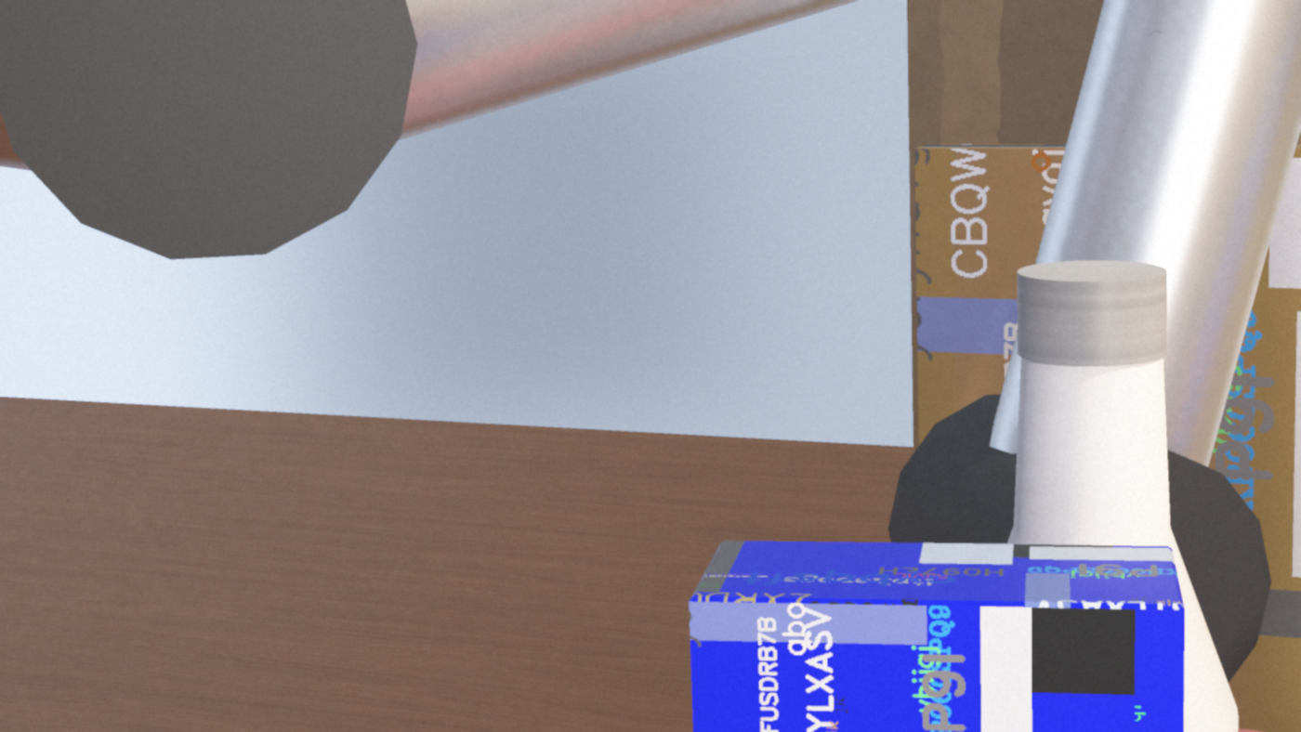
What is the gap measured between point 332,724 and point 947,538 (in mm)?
2982

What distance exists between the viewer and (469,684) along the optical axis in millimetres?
3682

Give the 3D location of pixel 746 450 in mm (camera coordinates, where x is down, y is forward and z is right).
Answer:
(207, 5335, 234)

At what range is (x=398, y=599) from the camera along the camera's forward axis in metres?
4.189

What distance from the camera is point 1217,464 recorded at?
1.022 meters

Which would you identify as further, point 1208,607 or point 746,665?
point 1208,607

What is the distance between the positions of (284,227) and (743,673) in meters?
0.129

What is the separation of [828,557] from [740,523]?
13.966 ft

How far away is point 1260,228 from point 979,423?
0.103m

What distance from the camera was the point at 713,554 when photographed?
442.7 cm

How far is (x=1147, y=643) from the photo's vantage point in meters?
0.379

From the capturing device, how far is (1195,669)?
442 mm

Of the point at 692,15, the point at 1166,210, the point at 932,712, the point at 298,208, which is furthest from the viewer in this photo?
the point at 1166,210

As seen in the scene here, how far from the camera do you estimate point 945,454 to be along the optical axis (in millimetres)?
662

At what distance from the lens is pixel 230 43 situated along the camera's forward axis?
0.427 meters

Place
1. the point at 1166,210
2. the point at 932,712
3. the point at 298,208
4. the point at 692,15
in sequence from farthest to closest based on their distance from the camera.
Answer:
the point at 1166,210 > the point at 692,15 > the point at 298,208 > the point at 932,712

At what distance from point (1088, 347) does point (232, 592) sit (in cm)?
397.7

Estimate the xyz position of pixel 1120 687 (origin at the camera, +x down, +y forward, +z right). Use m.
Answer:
(0.056, 0.382, 0.082)

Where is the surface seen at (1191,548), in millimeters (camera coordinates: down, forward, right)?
(51, 609, 151)

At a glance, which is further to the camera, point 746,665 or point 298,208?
point 298,208

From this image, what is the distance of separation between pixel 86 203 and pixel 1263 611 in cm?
35.6

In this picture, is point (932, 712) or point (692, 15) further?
point (692, 15)

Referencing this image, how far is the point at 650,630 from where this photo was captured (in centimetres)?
394.1
